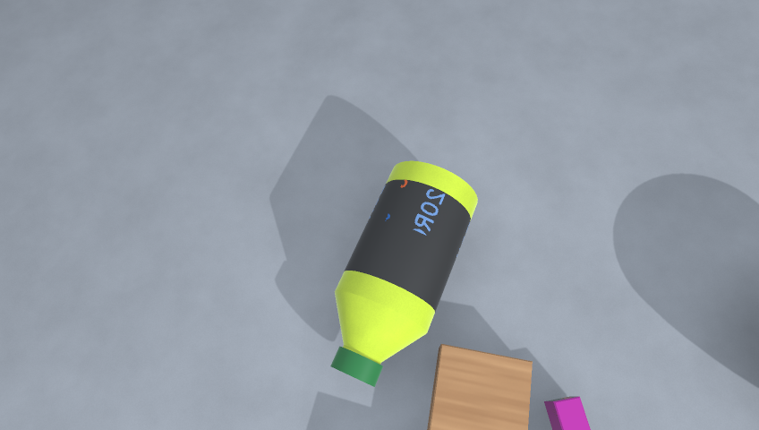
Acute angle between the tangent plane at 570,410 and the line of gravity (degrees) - 90°
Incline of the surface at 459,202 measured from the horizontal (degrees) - 43°
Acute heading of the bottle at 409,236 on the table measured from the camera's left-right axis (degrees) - 66°
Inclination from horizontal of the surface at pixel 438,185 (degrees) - 11°
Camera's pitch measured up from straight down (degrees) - 23°
